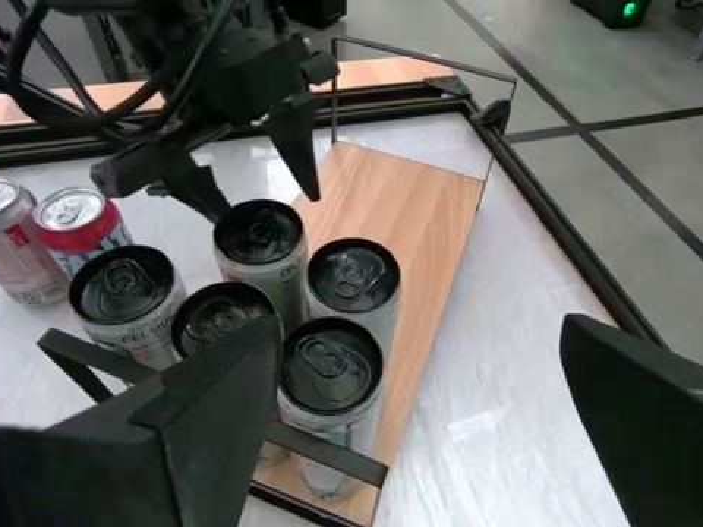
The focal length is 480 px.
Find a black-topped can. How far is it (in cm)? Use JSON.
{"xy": [126, 286], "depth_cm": 26.0}
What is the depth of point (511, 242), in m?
0.58
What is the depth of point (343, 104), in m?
0.74
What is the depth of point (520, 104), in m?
2.41
